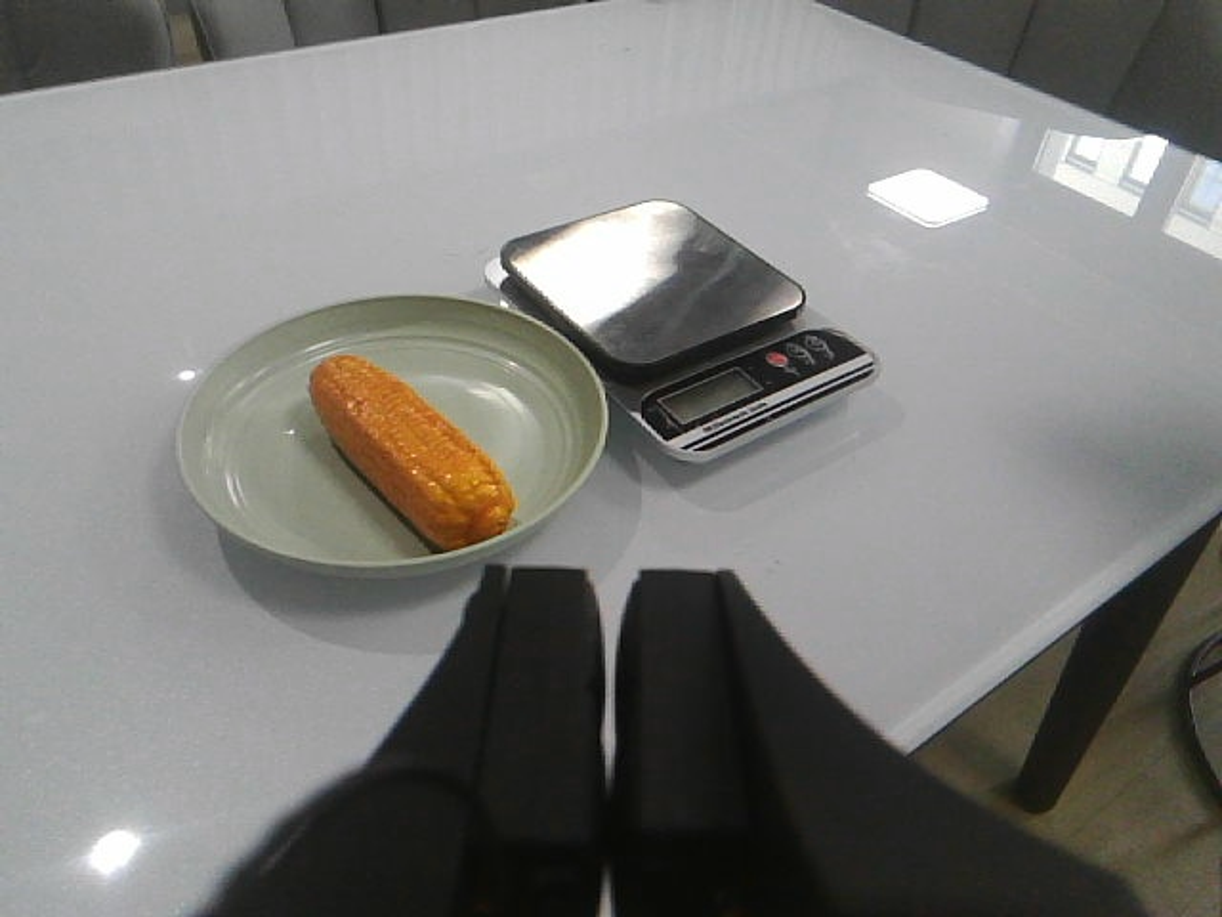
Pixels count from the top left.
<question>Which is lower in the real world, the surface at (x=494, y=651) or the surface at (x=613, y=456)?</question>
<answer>surface at (x=613, y=456)</answer>
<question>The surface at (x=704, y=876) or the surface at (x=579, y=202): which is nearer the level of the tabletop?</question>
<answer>surface at (x=579, y=202)</answer>
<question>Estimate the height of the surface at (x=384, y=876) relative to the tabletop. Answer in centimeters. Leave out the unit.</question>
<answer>25.5</answer>
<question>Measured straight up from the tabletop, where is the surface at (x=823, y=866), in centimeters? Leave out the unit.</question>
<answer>25.7</answer>
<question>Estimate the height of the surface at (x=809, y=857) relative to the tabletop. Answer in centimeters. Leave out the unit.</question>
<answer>25.7</answer>
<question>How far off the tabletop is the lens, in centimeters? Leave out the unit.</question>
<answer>32.0</answer>
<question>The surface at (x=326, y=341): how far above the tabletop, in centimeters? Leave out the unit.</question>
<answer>1.8</answer>
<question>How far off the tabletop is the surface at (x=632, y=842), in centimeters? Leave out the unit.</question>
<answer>24.4</answer>
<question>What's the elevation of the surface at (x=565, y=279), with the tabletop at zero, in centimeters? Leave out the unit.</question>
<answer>4.1</answer>
